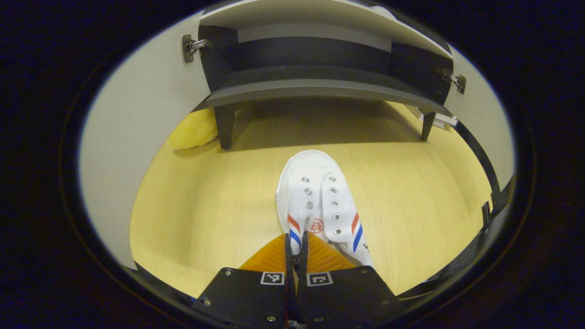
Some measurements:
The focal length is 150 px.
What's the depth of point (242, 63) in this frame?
The depth is 12 inches.
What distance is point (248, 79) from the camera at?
8 inches from the camera.
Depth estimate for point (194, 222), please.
Depth: 7 inches.
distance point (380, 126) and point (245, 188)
Estimated: 14 inches.
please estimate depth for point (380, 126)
Somewhere near 12 inches.
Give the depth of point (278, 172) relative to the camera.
I'd say 9 inches.
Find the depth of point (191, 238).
6 inches or so.
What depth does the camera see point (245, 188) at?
Looks like 9 inches.
